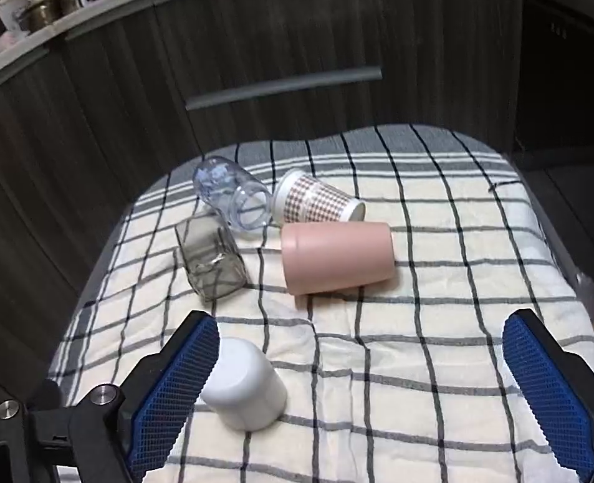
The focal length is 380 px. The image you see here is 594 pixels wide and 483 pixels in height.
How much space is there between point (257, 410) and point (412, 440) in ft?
0.407

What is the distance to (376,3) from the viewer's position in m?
0.826

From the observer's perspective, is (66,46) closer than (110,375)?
No

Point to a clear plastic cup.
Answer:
[234,192]

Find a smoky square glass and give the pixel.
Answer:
(210, 258)

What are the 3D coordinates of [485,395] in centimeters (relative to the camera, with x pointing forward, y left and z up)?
(27.4, -15.1, -13.3)

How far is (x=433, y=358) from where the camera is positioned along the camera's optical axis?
1.030ft

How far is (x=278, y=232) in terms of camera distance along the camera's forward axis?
47.6cm

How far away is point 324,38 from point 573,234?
0.809 m

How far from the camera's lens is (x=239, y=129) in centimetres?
112.6

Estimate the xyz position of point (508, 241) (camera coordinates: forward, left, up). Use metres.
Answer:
(0.384, -0.235, -0.003)

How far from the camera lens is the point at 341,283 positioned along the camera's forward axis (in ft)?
1.212

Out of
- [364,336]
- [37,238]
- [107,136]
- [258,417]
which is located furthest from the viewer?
[107,136]

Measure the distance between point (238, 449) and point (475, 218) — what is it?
360mm

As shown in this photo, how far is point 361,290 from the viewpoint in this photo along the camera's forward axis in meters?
0.390

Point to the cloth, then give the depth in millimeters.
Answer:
(386, 404), 295 millimeters

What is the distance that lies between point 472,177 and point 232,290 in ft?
1.119

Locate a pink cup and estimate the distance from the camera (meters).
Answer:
(338,258), 0.359 meters

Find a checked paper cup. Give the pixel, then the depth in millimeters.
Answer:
[318, 205], 422 millimeters

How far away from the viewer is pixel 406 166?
0.523m

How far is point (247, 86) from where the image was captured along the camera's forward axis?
1.028 metres

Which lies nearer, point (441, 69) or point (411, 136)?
point (411, 136)
